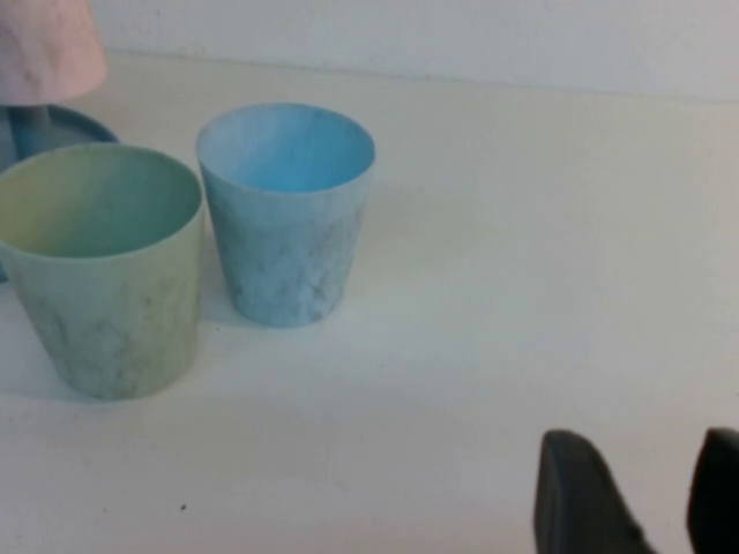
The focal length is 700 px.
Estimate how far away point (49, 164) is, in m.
0.287
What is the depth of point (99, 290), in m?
0.256
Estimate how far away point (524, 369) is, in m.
0.350
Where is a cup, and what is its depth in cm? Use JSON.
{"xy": [97, 271], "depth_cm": 25.0}
